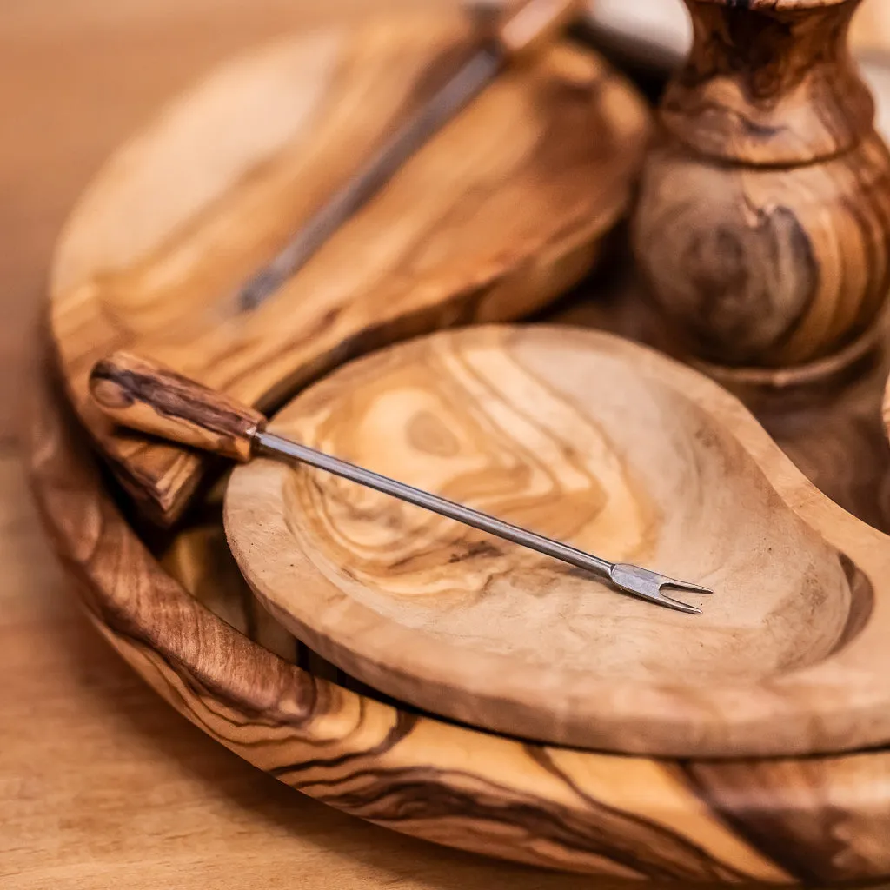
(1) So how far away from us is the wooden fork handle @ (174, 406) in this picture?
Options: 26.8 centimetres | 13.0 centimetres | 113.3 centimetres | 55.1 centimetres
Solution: 55.1 centimetres
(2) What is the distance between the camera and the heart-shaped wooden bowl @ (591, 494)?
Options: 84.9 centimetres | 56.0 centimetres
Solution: 56.0 centimetres
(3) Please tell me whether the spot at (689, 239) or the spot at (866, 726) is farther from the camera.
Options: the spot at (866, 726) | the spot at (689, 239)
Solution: the spot at (689, 239)
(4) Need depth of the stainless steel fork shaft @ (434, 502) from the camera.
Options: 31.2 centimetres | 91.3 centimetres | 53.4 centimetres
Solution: 53.4 centimetres
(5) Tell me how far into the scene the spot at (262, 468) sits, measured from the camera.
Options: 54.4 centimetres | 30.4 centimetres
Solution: 54.4 centimetres
